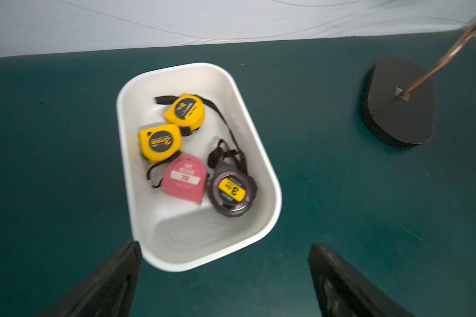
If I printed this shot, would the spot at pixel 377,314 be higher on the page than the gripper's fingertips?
No.
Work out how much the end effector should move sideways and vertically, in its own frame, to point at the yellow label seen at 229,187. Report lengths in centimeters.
The sideways and vertical offset from the gripper's axis to the yellow label seen at 229,187 is 0.5 cm to the right and 5.9 cm down.
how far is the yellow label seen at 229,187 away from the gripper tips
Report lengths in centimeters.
Close to 14.2 cm.
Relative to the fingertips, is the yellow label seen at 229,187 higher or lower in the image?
The yellow label seen at 229,187 is higher in the image.
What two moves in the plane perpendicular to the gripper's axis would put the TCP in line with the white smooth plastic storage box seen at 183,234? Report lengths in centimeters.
Shift 5.5 cm to the left and 11.4 cm down.
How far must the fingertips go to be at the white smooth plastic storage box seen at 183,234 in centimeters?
I'd put it at 16.5 cm.
